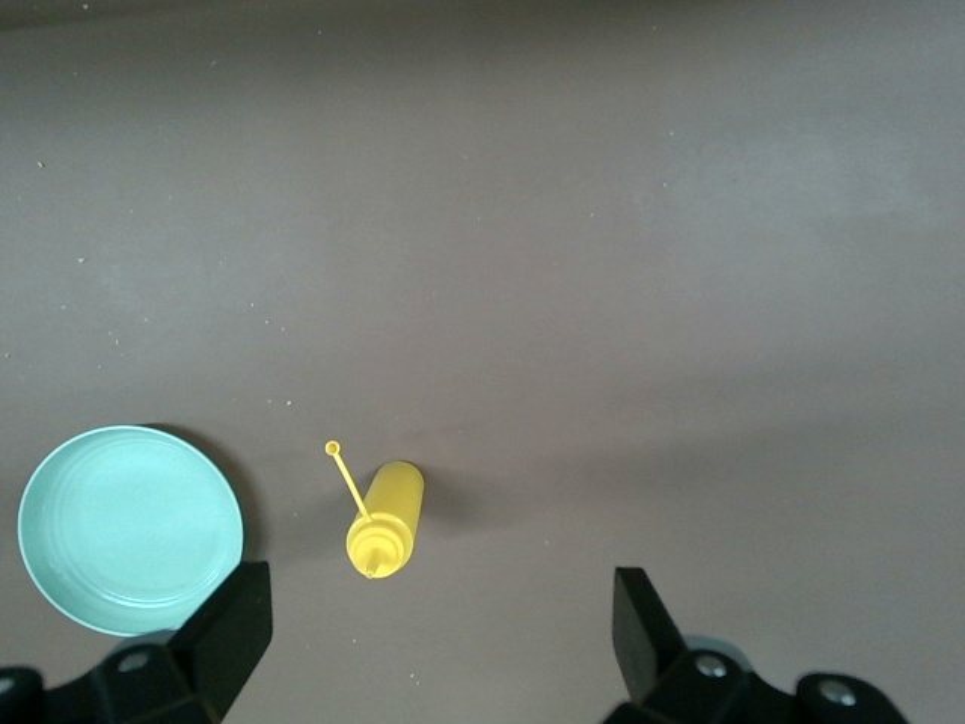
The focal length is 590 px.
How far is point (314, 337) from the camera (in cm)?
53.5
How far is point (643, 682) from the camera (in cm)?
11.9
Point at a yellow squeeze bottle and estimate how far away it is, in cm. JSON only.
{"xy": [380, 542], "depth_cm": 40.6}
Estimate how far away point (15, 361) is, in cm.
52.9
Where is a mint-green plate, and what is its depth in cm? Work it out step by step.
Pixel: (131, 536)
Edge pixels: (52, 602), (200, 454)
Size in the image = √((200 − 52)² + (602 − 454)²) = 209 px
Physical size ≈ 19.1 cm
Depth = focal length × physical size ÷ size in the image = 590 × 19.1 ÷ 209 = 53.9 cm
